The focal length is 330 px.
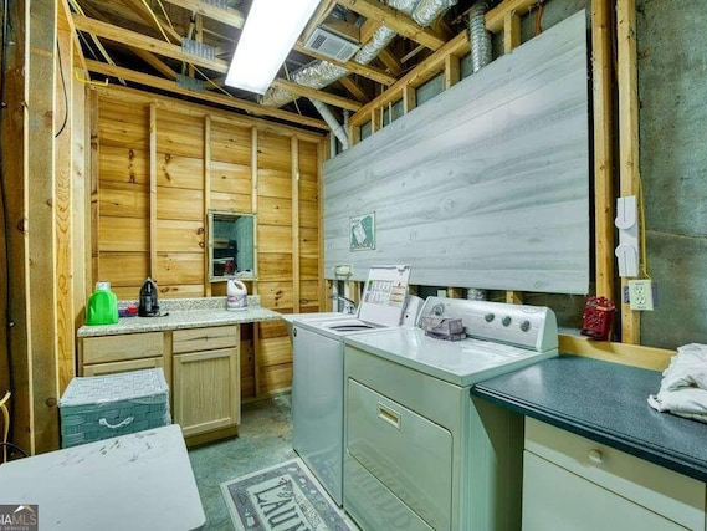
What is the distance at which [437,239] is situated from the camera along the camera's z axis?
2050 millimetres

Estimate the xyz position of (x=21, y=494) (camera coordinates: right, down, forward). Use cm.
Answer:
(-81, 56, 82)

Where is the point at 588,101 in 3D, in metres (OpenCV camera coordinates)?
(0.97, -0.68, 1.37)

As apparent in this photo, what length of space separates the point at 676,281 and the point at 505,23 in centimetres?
145

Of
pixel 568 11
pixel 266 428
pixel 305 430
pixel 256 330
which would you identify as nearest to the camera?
pixel 568 11

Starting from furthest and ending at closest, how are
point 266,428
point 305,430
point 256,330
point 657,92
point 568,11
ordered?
point 256,330, point 266,428, point 305,430, point 568,11, point 657,92

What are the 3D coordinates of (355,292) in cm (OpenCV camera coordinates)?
(2, 24, 294)

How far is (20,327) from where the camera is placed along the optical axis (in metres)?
1.20

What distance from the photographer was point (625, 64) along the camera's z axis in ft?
4.18

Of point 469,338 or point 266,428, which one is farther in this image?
point 266,428

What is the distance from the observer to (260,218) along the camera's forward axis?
3.23 metres

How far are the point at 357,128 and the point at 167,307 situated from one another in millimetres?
2256

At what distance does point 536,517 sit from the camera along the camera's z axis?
3.20 ft

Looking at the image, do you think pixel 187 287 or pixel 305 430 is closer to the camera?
pixel 305 430

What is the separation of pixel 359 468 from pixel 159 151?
2.81m

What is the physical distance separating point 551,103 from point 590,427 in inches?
51.9

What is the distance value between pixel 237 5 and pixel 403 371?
2.30 meters

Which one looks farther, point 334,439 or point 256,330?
point 256,330

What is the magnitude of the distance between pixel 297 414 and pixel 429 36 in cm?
250

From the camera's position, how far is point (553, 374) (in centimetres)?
118

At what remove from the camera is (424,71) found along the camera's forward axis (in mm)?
2220

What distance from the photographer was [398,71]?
250cm

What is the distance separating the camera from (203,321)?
7.70 feet
